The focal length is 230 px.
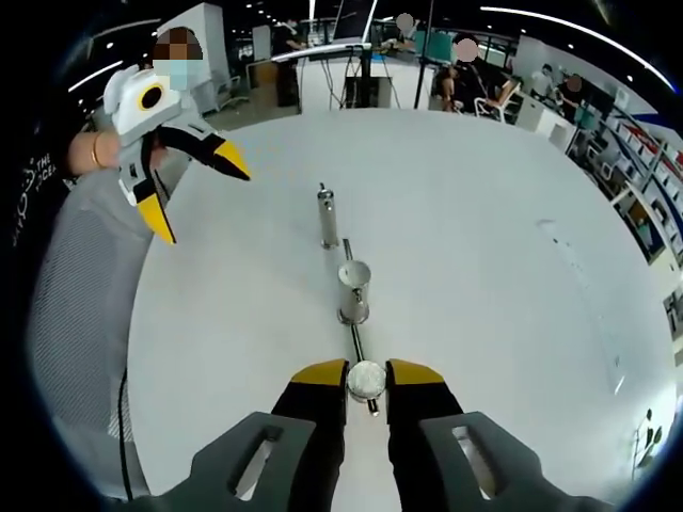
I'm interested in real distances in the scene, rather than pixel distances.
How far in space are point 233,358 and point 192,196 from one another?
0.879 feet

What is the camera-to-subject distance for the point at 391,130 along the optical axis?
39.0 cm

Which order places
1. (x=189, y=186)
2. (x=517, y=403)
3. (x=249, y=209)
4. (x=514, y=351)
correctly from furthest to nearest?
(x=189, y=186)
(x=249, y=209)
(x=514, y=351)
(x=517, y=403)

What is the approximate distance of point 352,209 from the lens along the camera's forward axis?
0.254 m

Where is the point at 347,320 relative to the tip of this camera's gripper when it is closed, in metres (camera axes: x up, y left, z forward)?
(0.015, 0.010, 0.047)

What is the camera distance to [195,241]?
0.226m

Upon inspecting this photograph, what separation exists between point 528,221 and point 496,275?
0.140 metres

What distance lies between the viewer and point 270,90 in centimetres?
303.6

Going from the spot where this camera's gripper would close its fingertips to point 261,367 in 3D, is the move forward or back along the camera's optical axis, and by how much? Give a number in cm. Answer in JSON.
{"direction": "forward", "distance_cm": 2.9}

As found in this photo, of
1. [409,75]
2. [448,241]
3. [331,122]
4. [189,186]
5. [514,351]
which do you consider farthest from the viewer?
[409,75]

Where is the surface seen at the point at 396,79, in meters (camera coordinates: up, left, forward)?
(1.556, -0.358, 1.463)

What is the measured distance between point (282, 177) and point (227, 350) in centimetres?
23.4

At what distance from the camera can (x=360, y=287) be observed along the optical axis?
0.411ft

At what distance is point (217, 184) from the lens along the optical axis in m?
0.292

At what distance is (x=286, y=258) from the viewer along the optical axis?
0.214m

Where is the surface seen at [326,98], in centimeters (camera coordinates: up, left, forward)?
(135.2, 24.1, 153.1)

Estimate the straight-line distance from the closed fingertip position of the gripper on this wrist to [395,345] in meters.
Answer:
0.052

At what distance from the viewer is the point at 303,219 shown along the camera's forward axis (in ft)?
0.801

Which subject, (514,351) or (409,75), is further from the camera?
(409,75)

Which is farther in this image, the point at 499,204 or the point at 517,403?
the point at 499,204

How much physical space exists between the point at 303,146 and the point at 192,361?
352 millimetres

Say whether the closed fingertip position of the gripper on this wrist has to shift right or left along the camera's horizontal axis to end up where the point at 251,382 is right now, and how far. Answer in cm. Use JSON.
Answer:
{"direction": "left", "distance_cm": 8.6}

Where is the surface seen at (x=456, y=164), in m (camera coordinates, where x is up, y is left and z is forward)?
(0.159, -0.169, 0.326)

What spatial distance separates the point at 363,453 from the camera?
118 millimetres

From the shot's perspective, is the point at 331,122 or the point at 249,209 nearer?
the point at 249,209

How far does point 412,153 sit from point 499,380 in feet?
1.124

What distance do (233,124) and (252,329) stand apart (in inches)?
124.10
